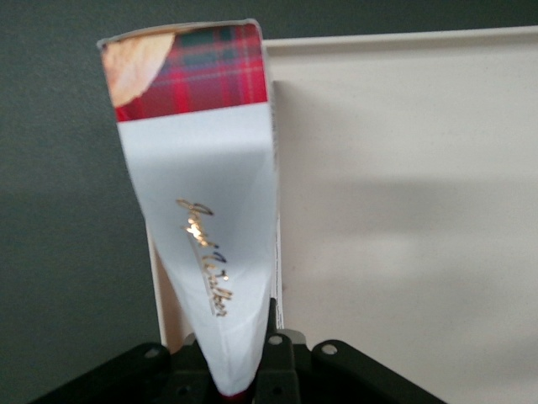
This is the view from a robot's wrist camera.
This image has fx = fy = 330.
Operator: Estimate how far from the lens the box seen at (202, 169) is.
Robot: Depth: 8.5 centimetres.
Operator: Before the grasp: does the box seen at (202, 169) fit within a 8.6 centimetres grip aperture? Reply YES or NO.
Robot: YES
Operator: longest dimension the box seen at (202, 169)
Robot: Around 9.6 centimetres long.
